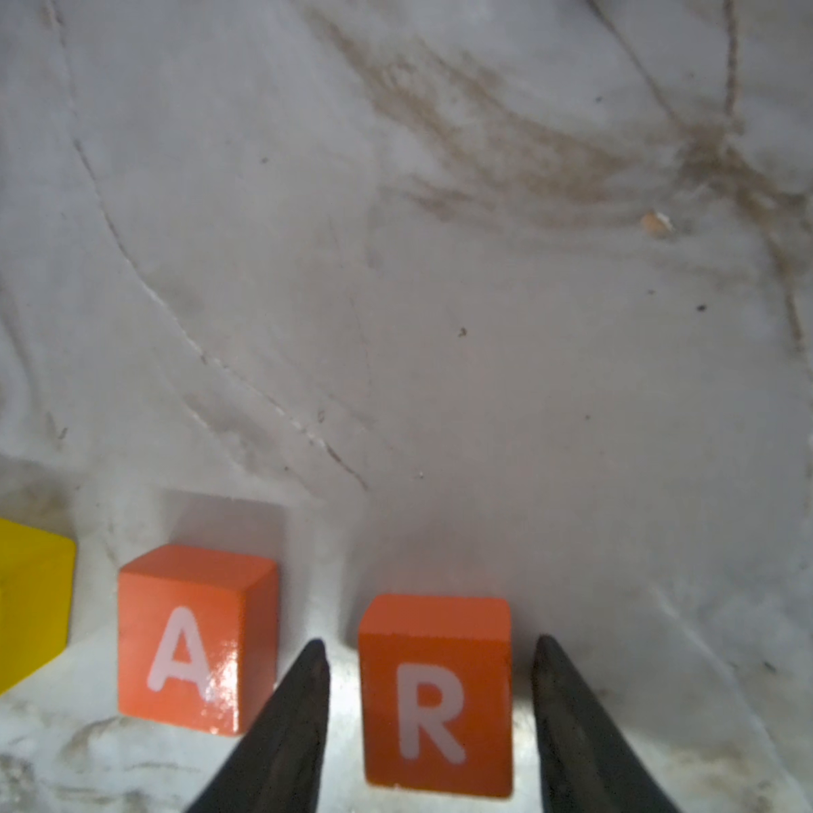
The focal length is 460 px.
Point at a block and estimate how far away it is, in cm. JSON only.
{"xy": [434, 641], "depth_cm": 8.7}
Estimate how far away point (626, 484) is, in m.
0.092
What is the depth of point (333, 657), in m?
0.106
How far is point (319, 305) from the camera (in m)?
0.099
